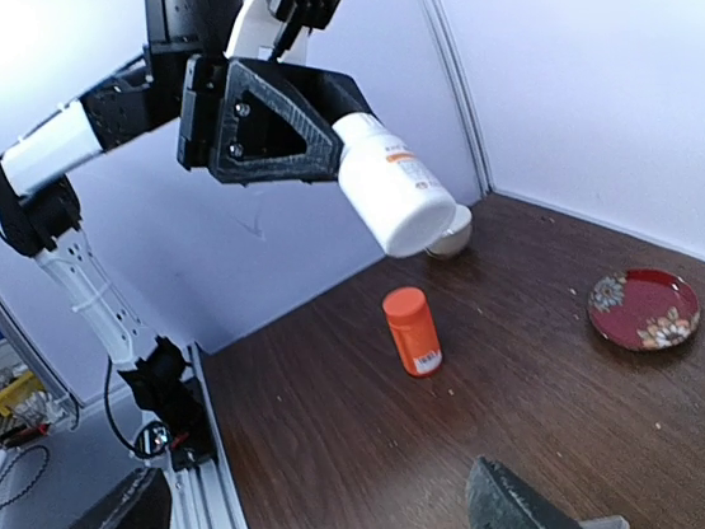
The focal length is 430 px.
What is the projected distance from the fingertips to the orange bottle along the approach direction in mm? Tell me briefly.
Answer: Roughly 360 mm.
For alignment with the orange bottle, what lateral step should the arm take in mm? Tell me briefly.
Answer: It comes to 109 mm right.
